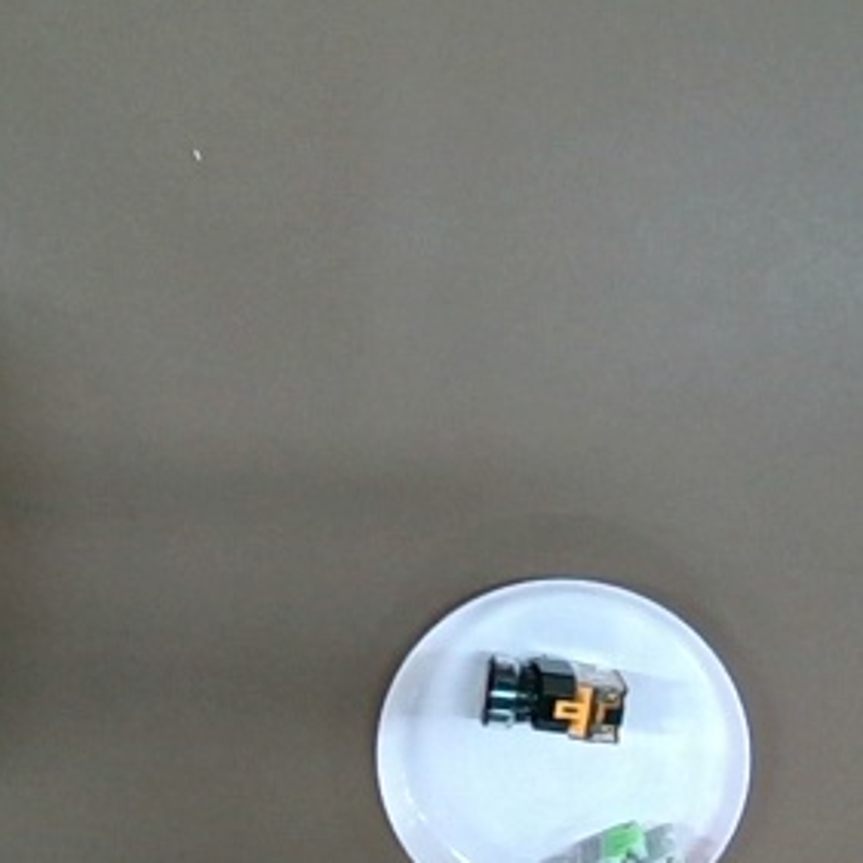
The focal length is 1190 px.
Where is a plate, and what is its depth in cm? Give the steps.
Pixel: (486, 800)
Opposite edges: (379, 755), (747, 755)
Apparent span = 747 - 379 = 368 px
Real span ≈ 18.4 cm
Distance = focal length × real span / apparent span = 1190 × 18.4 / 368 = 59.5 cm
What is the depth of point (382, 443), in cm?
57.8
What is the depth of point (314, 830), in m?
0.619
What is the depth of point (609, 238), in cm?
55.5
